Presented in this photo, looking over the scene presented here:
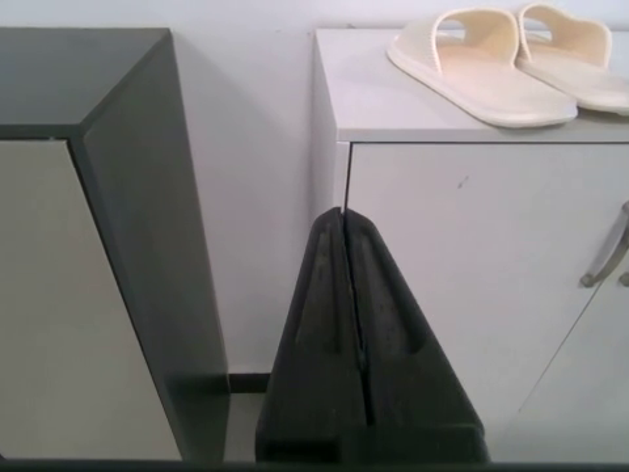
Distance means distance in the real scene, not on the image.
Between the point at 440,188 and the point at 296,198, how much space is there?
0.350 metres

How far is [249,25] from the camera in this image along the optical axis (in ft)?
1.623

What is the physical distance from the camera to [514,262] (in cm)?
36.6

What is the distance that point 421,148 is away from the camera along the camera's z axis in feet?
0.954

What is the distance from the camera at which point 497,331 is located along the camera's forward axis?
0.424 m

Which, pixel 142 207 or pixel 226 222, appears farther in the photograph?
pixel 226 222

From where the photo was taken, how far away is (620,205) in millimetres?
336

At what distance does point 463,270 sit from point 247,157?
0.345 m

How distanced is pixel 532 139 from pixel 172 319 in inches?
15.48

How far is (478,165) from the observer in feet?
0.993

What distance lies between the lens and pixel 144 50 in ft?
1.342

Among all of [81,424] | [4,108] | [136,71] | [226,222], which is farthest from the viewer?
[226,222]

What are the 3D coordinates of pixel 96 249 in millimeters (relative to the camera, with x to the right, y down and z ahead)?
(-168, 11, 327)

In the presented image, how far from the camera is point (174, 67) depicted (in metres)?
0.503

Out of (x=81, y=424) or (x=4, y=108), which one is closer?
(x=4, y=108)

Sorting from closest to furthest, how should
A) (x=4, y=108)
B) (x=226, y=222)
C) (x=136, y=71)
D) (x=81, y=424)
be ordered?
(x=4, y=108), (x=136, y=71), (x=81, y=424), (x=226, y=222)

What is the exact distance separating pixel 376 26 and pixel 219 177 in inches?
11.19

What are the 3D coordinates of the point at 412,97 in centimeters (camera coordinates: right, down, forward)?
(7.2, -10.3, 32.4)

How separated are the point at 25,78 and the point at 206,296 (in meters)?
0.397

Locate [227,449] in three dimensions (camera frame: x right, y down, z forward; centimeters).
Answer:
(-17.6, 42.7, 85.2)

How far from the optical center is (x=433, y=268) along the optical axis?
362 mm

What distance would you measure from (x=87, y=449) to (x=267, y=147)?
0.456 metres

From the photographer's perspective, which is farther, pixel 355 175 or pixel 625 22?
pixel 625 22
